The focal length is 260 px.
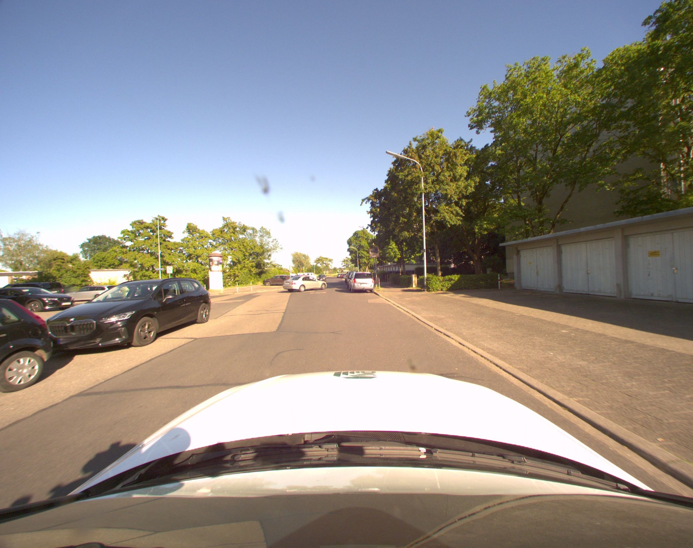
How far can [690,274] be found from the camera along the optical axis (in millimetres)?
7862

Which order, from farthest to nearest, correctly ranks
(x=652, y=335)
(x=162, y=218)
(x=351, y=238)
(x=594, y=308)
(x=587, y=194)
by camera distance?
(x=351, y=238)
(x=162, y=218)
(x=587, y=194)
(x=594, y=308)
(x=652, y=335)

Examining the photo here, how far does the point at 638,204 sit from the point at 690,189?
7956 mm

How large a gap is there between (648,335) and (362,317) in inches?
242

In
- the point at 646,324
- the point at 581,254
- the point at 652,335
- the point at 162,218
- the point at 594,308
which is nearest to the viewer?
the point at 652,335

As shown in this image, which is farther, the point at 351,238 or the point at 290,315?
the point at 351,238

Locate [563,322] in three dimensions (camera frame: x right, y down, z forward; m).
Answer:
(5.10, 1.17, 6.22)

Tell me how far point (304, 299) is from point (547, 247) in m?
12.9

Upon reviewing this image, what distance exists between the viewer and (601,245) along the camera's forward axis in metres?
10.5

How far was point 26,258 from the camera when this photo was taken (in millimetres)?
55167

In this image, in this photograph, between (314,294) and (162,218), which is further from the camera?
(162,218)

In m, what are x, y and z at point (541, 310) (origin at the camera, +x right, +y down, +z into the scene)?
(5.64, 1.11, 7.68)

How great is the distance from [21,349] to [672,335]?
36.3 feet

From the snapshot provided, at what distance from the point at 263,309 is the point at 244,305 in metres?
2.33

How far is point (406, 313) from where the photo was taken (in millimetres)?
8793

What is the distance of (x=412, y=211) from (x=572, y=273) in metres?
9.95

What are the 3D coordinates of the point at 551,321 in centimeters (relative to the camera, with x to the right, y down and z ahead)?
(494, 118, 639)

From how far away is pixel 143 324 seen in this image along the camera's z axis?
608 cm

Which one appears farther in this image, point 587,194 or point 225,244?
point 225,244

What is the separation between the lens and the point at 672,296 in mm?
8309

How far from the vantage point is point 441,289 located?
52.6 feet

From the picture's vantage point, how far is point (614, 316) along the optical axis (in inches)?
259

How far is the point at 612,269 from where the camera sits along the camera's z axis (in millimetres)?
10140
